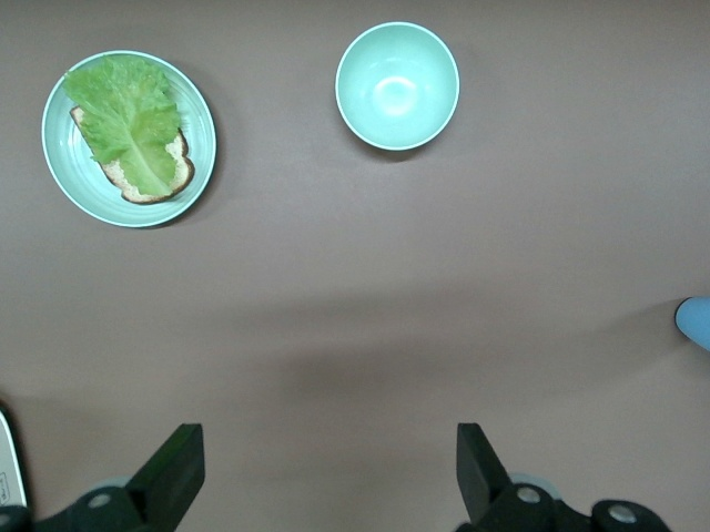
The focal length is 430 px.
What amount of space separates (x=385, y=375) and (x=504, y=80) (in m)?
0.40

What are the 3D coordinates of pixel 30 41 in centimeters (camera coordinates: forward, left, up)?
(50.2, 38.5, 26.9)

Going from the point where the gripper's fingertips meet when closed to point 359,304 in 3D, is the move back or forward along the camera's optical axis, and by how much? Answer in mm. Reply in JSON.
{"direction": "forward", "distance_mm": 386}

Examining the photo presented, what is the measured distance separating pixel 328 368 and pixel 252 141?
0.30m

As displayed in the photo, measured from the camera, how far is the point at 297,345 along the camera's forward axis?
55.7 centimetres

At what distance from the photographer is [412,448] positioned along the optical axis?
1.902ft

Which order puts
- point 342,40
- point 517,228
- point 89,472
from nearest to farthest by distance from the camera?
point 342,40 < point 517,228 < point 89,472

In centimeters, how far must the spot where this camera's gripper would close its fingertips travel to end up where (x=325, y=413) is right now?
42.8

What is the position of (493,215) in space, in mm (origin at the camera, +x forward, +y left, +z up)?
(538, -168, 69)

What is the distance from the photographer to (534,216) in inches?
21.20

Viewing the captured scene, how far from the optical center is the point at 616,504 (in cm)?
9.8

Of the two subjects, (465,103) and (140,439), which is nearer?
(465,103)

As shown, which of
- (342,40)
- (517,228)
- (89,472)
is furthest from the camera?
(89,472)

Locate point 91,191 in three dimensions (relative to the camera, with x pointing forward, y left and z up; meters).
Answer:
(0.513, 0.321, 0.096)

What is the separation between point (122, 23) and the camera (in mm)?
501

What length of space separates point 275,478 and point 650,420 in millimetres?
517

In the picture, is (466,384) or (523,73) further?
(466,384)

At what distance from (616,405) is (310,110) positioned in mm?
557

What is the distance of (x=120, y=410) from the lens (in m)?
0.57

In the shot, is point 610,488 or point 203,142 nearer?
point 203,142

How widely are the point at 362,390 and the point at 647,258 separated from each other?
406 millimetres

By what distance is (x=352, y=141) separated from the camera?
0.52 m

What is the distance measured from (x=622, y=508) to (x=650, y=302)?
56.3cm

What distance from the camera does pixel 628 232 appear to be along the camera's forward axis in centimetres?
54.3

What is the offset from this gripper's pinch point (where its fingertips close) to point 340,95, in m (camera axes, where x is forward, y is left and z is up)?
(0.308, 0.010, 0.255)

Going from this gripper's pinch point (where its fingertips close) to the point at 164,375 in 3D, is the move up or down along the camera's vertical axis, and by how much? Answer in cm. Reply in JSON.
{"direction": "down", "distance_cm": 7.4}

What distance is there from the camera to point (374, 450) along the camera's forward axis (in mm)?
579
